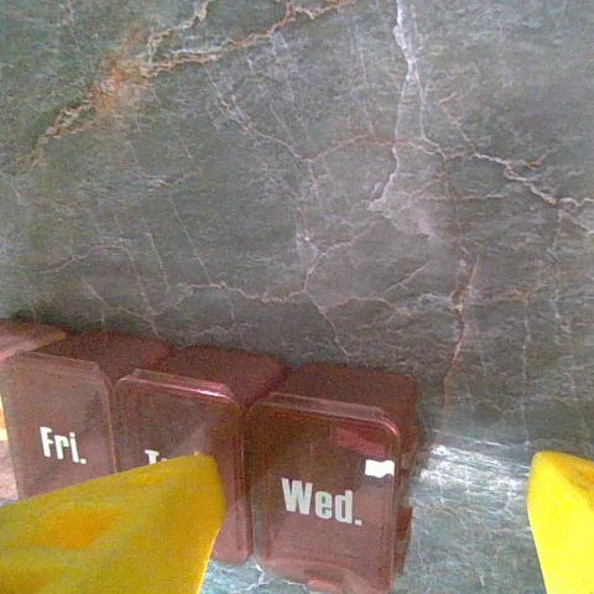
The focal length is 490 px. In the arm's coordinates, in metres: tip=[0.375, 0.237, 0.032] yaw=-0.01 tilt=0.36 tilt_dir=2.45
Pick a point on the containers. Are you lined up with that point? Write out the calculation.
Containers: pixel (323, 489)
Where the gripper would land: (373, 474)
Offset right in the image: about -0.006 m
Offset up in the image: about 0.003 m
Image right, in the arm's axes = (cos(yaw), sin(yaw)) = (cos(-0.01), sin(-0.01)) = (1.000, -0.010)
Image up, in the arm's axes = (-sin(yaw), cos(yaw)) = (0.010, 1.000)
Move = offset right * image right + offset up * image up = -0.006 * (1.000, -0.010) + 0.003 * (0.010, 1.000) = (-0.006, 0.003) m
Target = tip + move = (0.375, 0.237) + (-0.006, 0.003) = (0.369, 0.240) m
Distance to move = sqrt((-0.006)^2 + 0.003^2) = 0.007 m
Lined up (within 0.02 m)? 0.007 < 0.02, so yes
